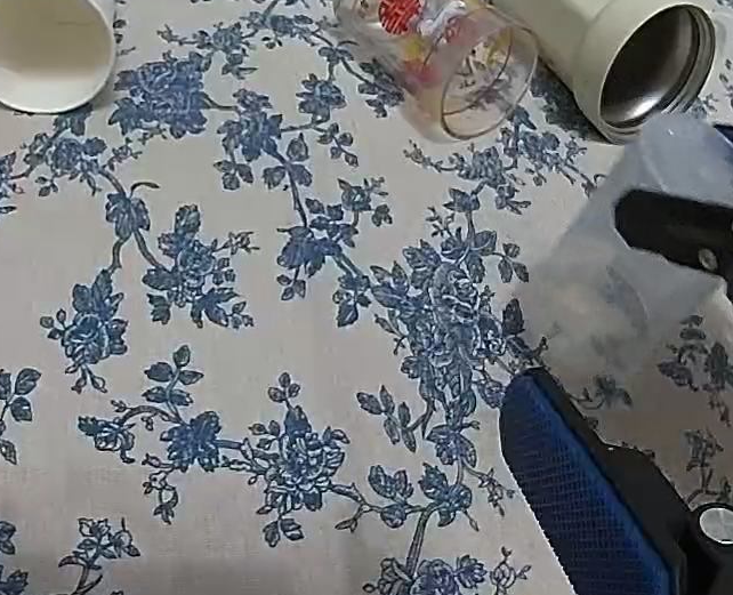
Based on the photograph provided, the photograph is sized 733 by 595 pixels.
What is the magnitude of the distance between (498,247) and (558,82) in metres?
0.16

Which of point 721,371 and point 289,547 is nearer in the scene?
point 289,547

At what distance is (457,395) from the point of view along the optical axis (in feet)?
0.85

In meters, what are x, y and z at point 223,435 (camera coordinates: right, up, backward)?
(-0.046, -0.046, -0.227)

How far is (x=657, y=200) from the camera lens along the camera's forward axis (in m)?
0.19

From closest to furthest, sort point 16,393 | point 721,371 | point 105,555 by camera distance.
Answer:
point 105,555
point 16,393
point 721,371

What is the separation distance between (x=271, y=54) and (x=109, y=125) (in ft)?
0.35

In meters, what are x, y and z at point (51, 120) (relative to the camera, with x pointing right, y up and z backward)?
(-0.145, 0.081, -0.295)

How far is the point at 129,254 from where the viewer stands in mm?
260

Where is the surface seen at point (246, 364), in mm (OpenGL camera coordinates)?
(-42, -24, -246)

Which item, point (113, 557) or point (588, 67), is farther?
point (588, 67)

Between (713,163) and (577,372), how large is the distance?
0.11 m

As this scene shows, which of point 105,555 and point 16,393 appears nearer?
point 105,555

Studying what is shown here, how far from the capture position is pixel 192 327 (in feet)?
0.81

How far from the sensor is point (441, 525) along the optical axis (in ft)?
0.74

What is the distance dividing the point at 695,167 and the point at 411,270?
128 millimetres

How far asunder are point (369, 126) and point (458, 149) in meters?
0.05

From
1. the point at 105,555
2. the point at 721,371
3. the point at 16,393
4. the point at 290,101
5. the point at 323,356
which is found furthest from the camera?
the point at 290,101

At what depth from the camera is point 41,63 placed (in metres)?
0.28

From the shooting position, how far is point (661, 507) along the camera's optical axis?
87 mm

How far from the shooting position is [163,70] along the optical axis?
0.33 m

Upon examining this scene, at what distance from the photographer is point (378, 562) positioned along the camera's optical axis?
21.3 cm

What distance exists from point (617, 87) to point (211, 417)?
0.990 feet
